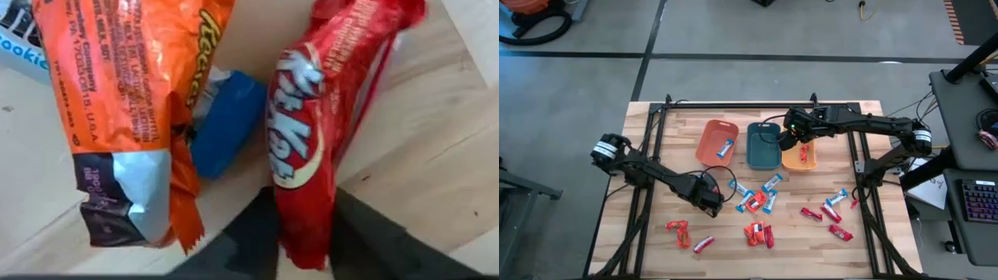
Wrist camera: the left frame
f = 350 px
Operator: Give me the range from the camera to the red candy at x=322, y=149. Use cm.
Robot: Along the camera's viewing axis, the red candy at x=322, y=149 is 7.8 centimeters out.
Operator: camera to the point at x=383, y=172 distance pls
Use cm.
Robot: In camera coordinates, the point at x=383, y=172 has a depth of 10.7 centimeters.
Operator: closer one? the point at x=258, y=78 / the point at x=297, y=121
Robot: Of the two, the point at x=258, y=78 and the point at x=297, y=121, the one nearest the camera is the point at x=297, y=121.
